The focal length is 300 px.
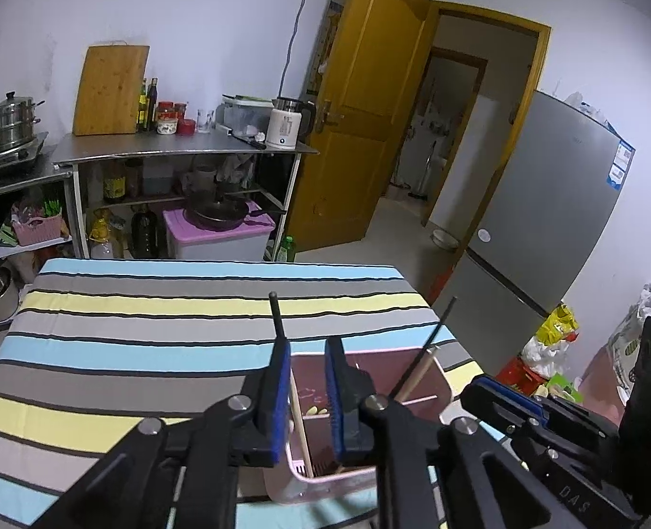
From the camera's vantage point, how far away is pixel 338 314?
1.565 ft

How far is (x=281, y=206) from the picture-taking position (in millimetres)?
1499

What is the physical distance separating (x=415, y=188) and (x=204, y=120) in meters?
3.08

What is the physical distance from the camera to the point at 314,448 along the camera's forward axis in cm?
22.1

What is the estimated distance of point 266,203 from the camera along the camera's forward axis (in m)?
1.58

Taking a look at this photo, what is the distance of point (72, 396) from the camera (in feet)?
0.69

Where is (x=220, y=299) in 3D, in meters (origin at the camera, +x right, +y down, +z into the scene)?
(-0.161, 0.053, 0.432)

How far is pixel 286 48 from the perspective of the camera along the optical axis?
133.2 cm

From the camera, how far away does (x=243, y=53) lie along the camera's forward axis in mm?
1209

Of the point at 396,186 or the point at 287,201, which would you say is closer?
the point at 287,201

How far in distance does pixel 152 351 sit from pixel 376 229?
2.40 m

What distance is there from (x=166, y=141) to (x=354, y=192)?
1254 mm

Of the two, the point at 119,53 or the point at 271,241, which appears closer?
the point at 119,53

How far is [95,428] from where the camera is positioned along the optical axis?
7.82 inches

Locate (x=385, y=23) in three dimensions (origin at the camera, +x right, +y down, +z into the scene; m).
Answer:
(0.362, -1.346, 1.212)

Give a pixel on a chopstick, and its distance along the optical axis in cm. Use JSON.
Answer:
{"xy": [298, 420], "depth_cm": 17.5}

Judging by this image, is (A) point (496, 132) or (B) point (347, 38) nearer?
(B) point (347, 38)

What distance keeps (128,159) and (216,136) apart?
1.435 ft
